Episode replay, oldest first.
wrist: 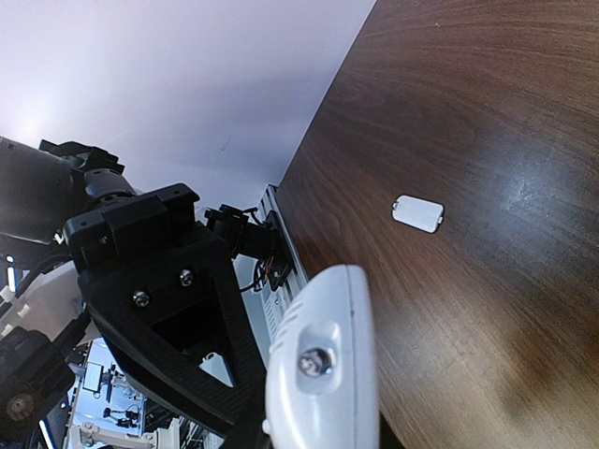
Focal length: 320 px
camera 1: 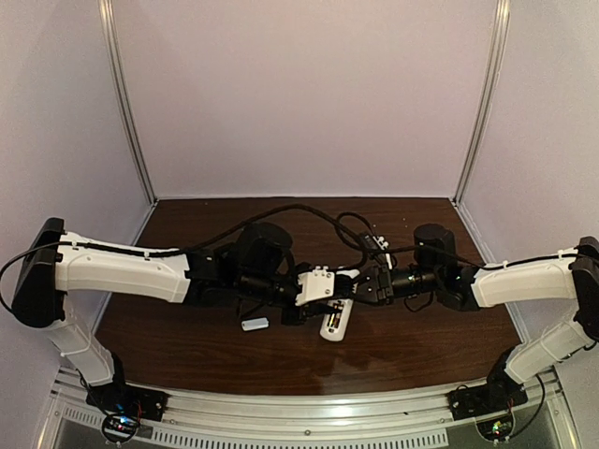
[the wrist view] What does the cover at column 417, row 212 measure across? Best guess: 1.2in.
